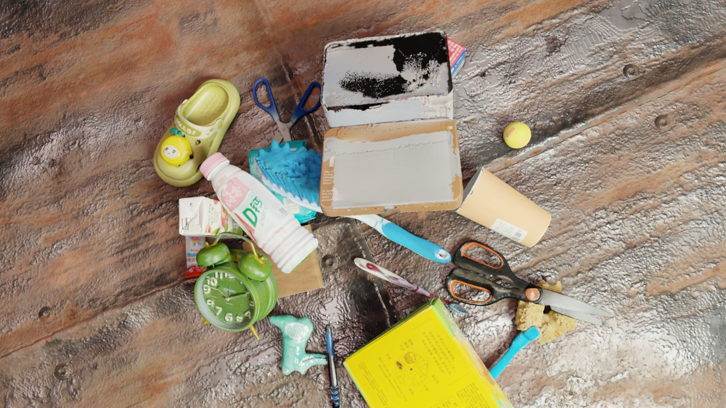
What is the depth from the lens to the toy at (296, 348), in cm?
78.1
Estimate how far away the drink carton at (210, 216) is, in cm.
76.8
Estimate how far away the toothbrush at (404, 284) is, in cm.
78.5
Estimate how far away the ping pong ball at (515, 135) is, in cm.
79.3
